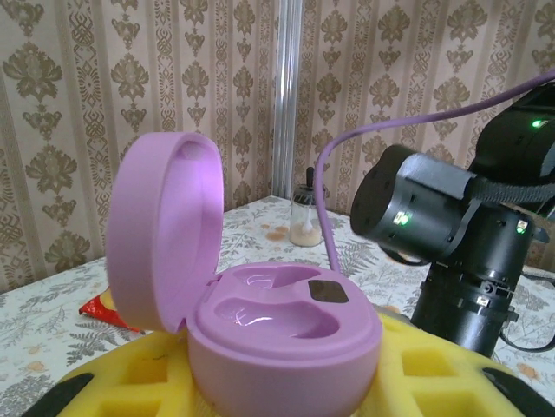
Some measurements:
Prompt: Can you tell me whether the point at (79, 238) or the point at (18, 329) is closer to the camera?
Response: the point at (18, 329)

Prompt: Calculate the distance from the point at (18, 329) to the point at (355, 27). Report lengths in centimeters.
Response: 81.8 centimetres

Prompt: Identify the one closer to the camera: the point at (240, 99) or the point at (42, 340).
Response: the point at (42, 340)

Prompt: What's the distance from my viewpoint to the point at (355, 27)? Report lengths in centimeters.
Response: 75.8 centimetres

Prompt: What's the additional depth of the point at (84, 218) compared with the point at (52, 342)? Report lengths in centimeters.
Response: 16.7 centimetres

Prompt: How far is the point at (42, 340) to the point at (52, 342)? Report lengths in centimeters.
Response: 1.4 centimetres

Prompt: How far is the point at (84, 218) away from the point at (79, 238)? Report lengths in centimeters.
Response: 3.4 centimetres

